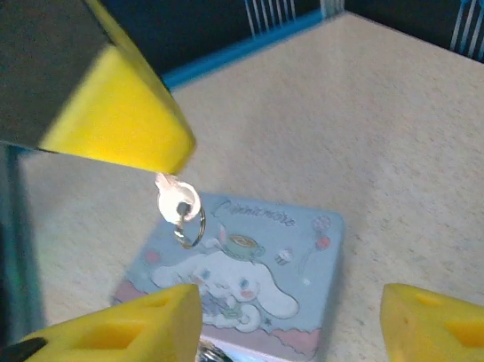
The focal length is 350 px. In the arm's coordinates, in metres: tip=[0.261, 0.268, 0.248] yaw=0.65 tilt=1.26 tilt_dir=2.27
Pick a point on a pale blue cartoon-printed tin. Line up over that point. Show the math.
Pale blue cartoon-printed tin: at (263, 265)
Going straight down, the gripper lands: below the image
Gap right in the image ≈ -0.043 m
Gap up in the image ≈ 0.108 m
Image right, in the arm's axes = (cos(yaw), sin(yaw)) = (cos(0.65), sin(0.65)) = (0.796, 0.605)
Image up, in the arm's axes = (-sin(yaw), cos(yaw)) = (-0.605, 0.796)
Move = gap right · image right + gap up · image up = -0.043 · (0.796, 0.605) + 0.108 · (-0.605, 0.796) = (-0.100, 0.060) m
New position = tip + move = (0.261, 0.268) + (-0.100, 0.060) = (0.161, 0.328) m
Distance to move = √((-0.100)² + 0.060²) = 0.117 m
Lined up before the move (within 0.02 m)? 0.117 ≥ 0.02, so no
